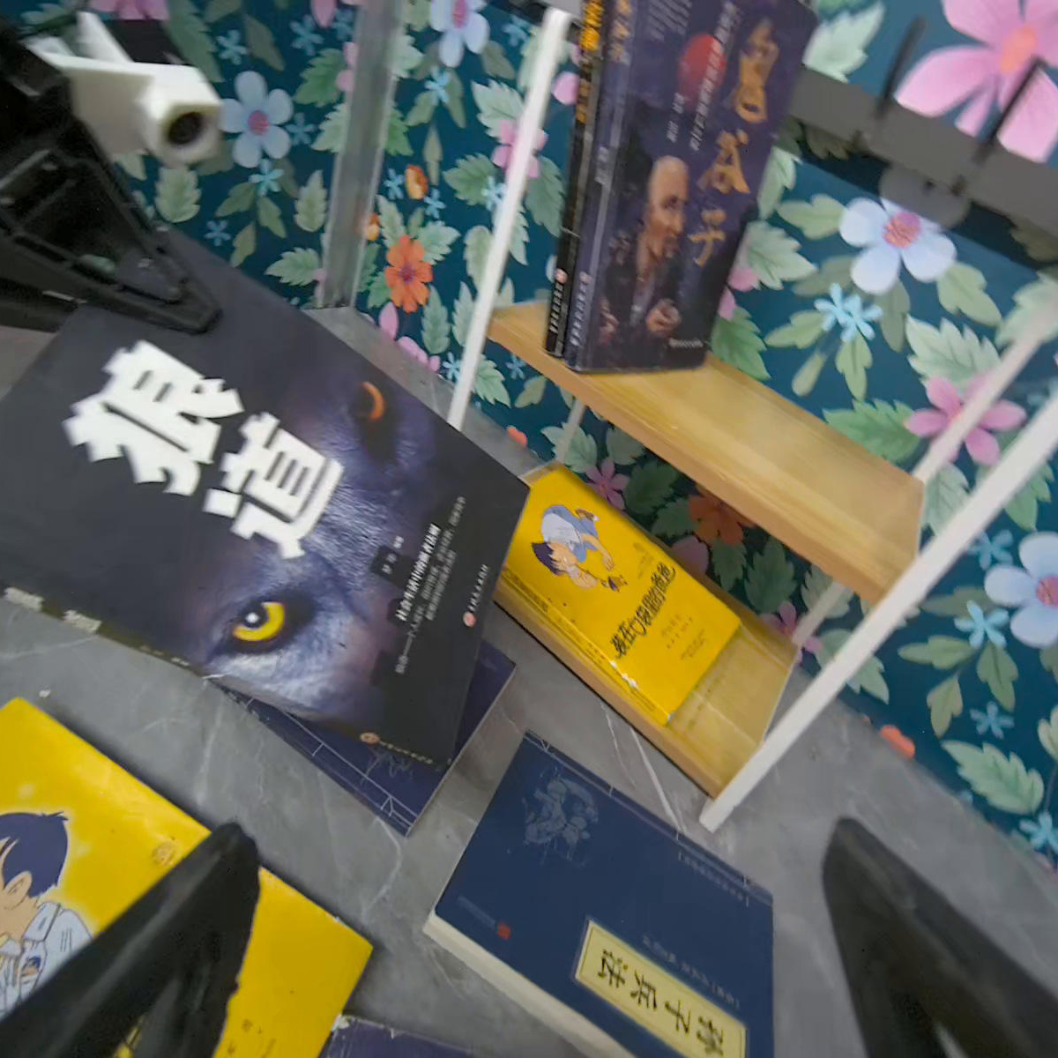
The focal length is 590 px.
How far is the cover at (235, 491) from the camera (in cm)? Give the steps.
True span ≈ 14.9 cm
Opposite edges: (168, 656), (308, 317)
Span in pixels = √((308 − 168)² + (656 − 317)²) = 367 px
Depth = focal length × true span / span in pixels = 590 × 14.9 / 367 = 24.0 cm
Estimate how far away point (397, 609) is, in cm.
27.8
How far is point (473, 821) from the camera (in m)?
0.356
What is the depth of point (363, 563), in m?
0.273
